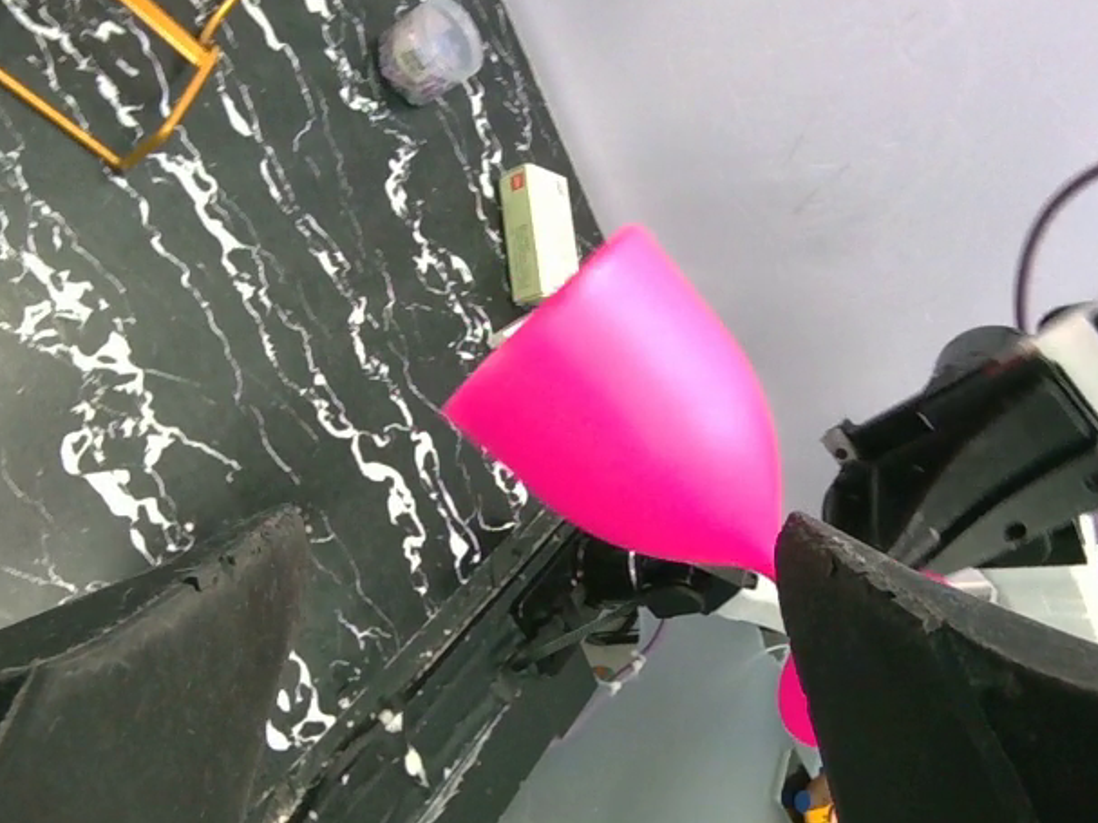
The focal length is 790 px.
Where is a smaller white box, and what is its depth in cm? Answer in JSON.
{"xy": [534, 189], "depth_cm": 64.5}
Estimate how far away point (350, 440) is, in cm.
50.3
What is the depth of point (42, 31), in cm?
39.3
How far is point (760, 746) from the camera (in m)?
0.864
